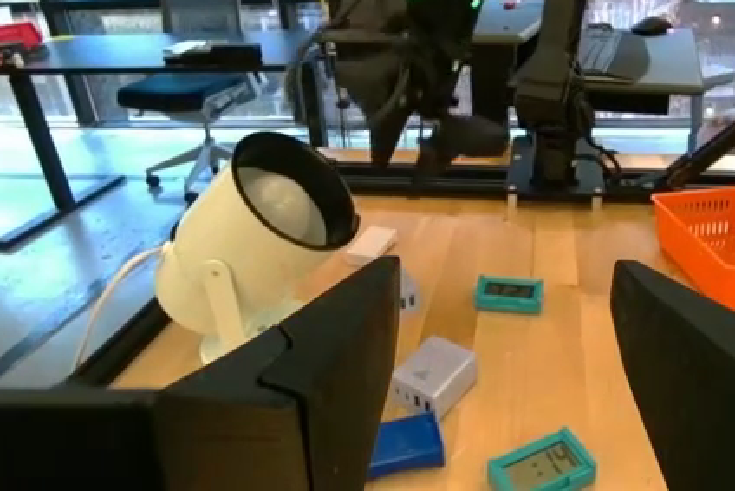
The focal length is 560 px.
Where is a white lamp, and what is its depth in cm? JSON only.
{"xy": [271, 219], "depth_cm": 41.7}
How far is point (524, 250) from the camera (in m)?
0.626
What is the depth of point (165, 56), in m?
2.008
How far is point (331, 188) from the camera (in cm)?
46.6
